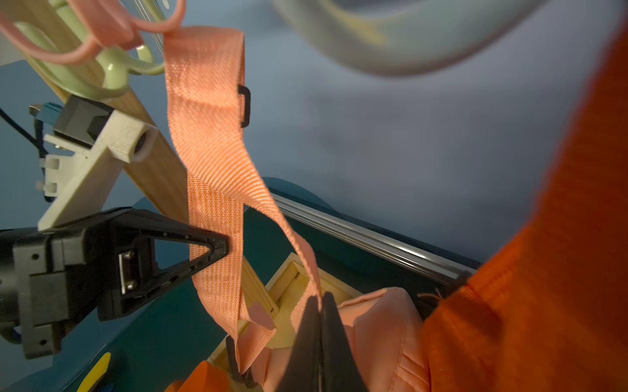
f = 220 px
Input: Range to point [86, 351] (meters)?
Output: 0.52 m
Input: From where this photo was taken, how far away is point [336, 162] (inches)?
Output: 18 in
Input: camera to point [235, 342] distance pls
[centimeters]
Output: 22 cm
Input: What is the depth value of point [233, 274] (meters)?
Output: 0.20 m
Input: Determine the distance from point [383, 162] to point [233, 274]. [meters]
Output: 0.29 m
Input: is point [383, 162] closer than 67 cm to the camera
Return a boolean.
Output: True
